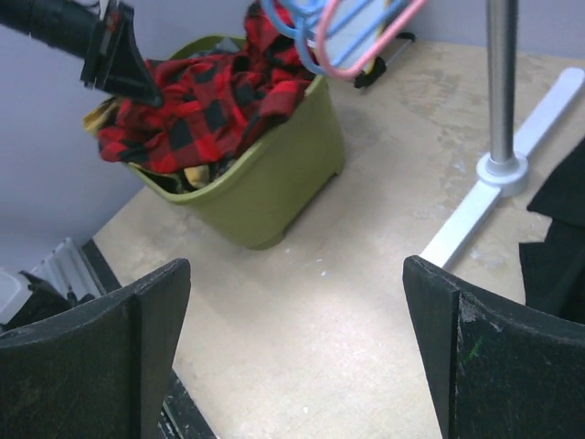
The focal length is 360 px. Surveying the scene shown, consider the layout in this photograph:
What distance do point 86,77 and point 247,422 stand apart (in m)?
0.445

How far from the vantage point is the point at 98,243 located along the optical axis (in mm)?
724

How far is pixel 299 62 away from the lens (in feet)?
1.469

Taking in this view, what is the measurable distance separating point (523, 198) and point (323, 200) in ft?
0.861

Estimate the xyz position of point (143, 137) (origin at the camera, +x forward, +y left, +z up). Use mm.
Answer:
(511, 222, 124)

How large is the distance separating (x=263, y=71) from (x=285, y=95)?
0.137m

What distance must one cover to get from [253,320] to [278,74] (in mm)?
327

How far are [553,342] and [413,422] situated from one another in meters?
0.341

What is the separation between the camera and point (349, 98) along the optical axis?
65.8 centimetres

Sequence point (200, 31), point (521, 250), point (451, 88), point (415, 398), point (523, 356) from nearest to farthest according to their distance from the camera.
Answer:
point (523, 356), point (415, 398), point (521, 250), point (451, 88), point (200, 31)

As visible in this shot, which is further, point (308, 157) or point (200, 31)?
point (200, 31)

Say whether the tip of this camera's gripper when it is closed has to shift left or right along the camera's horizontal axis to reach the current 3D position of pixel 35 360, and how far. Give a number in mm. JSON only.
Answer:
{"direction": "left", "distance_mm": 45}

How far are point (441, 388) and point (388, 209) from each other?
39.8 centimetres

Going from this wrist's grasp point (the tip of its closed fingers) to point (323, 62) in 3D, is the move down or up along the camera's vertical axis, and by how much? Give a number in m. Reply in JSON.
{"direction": "up", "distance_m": 0.088}

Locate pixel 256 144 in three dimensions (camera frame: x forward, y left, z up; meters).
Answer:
(0.405, 0.048, 0.089)

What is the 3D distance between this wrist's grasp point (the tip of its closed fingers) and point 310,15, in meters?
0.104

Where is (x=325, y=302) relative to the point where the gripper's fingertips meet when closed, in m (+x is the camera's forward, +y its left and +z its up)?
(0.305, -0.036, -0.083)

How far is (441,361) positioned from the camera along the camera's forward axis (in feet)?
0.362

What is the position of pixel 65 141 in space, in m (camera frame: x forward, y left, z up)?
(0.670, 0.441, 0.157)

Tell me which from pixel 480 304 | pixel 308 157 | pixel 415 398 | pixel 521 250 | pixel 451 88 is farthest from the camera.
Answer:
pixel 451 88

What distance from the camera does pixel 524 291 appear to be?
0.372 meters

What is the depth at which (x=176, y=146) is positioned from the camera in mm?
503

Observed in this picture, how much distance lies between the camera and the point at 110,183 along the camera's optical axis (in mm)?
758

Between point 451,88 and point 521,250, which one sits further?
point 451,88

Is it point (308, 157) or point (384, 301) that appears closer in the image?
point (384, 301)

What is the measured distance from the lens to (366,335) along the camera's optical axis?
1.351ft

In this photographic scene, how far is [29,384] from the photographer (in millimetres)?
61
